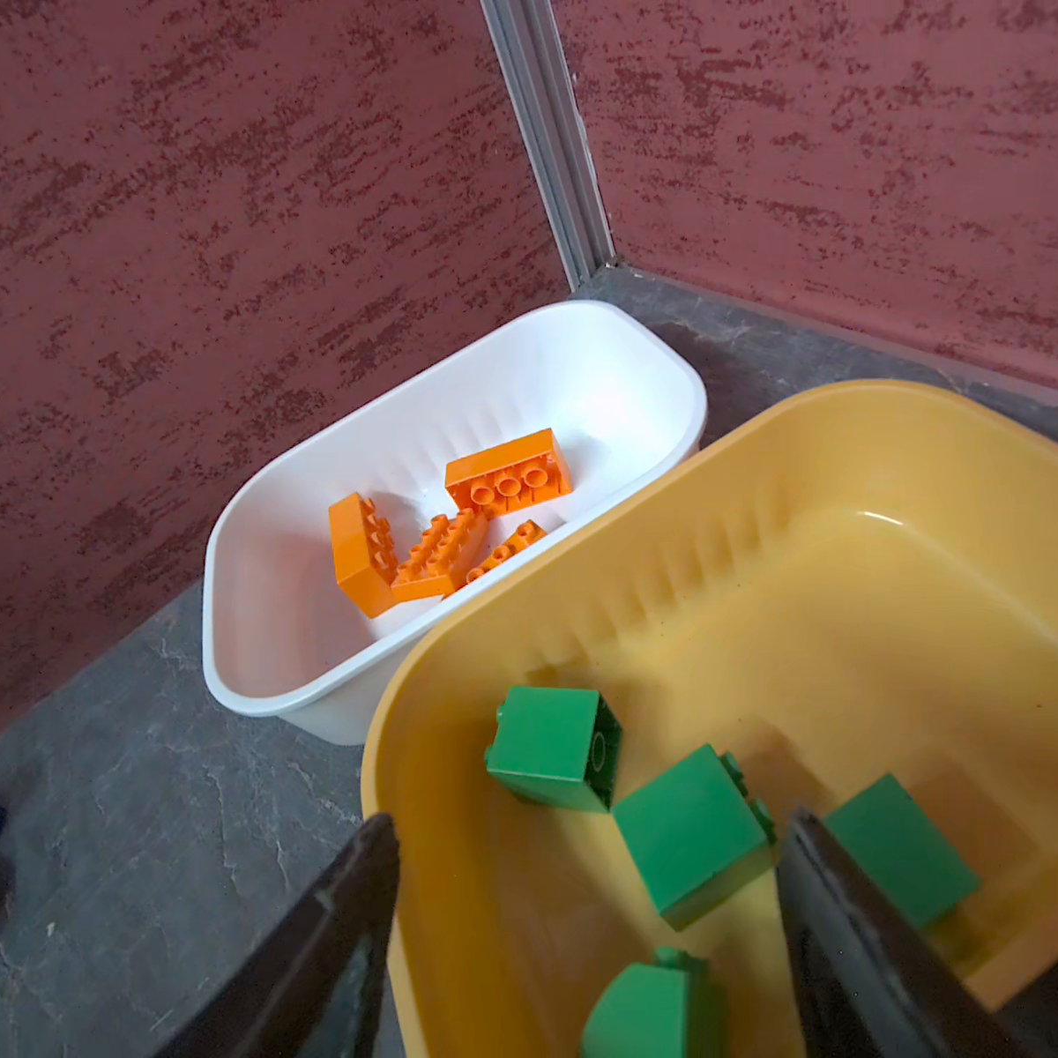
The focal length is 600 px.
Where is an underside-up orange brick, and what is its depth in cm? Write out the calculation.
Location: (515, 475)
Edges: (452, 497), (563, 459)
Apparent size = √((563 - 452)² + (497 - 459)²) = 117 px
Real size ≈ 6.5 cm
Distance from the camera = focal length · real size / apparent size = 600 · 6.5 / 117 = 33.3 cm
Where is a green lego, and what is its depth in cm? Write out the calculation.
Location: (691, 824)
Edges: (639, 873), (749, 799)
Apparent size = √((749 - 639)² + (873 - 799)²) = 133 px
Real size ≈ 3.9 cm
Distance from the camera = focal length · real size / apparent size = 600 · 3.9 / 133 = 17.6 cm
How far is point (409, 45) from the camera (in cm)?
40.0
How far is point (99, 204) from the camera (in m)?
0.34
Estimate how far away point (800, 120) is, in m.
0.33
